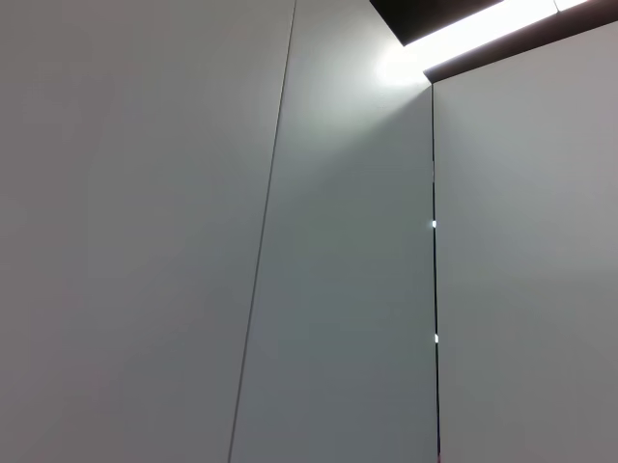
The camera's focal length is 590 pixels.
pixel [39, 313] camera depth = 39.4 centimeters
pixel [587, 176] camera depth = 82.6 centimeters
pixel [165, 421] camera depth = 46.2 centimeters
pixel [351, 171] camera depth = 78.7 centimeters
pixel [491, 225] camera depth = 90.8 centimeters
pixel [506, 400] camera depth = 79.6 centimeters
